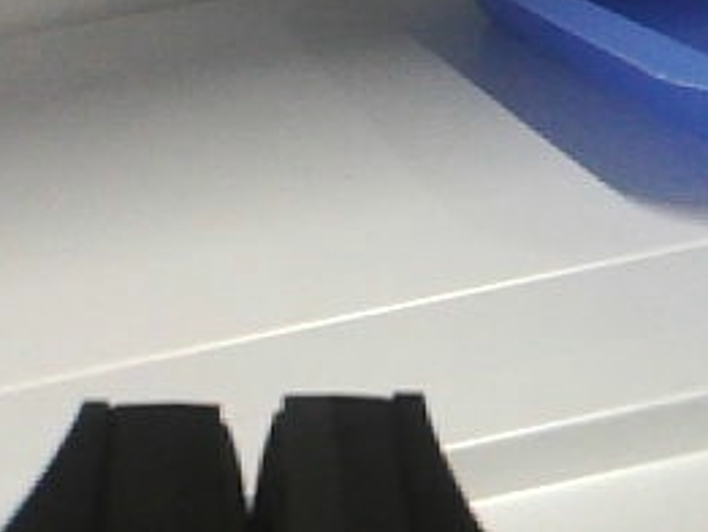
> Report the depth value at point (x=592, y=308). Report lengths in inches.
Close to 10.4 in.
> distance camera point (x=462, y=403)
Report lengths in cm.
Roughly 24.0 cm.
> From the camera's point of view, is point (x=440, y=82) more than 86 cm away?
no
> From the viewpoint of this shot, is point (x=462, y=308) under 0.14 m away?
no
